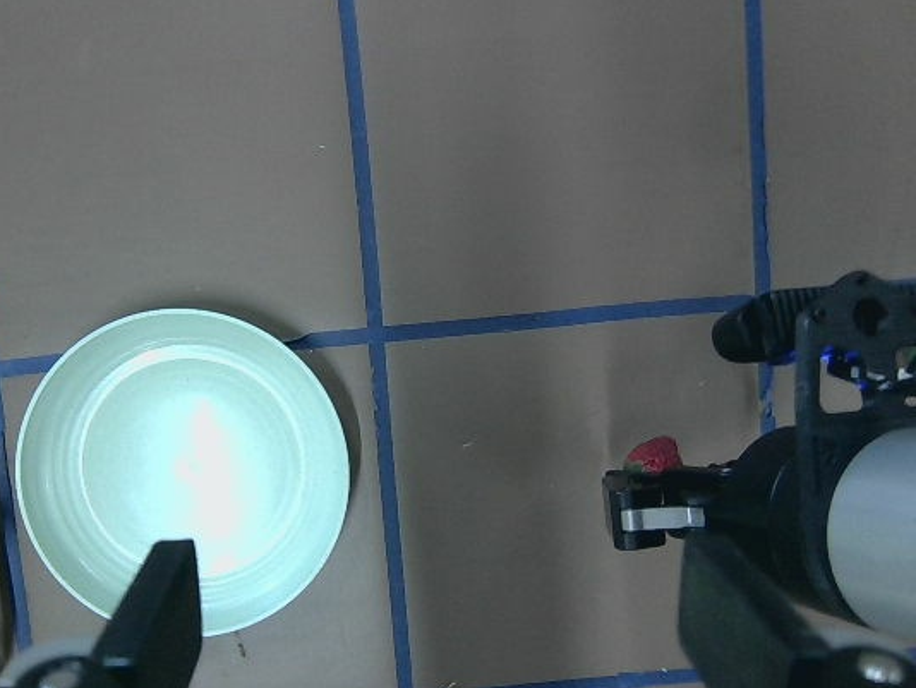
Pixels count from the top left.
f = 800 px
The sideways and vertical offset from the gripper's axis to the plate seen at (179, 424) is 142mm to the left and 68mm down.
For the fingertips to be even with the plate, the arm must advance 321mm.
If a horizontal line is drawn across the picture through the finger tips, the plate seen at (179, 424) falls above it.
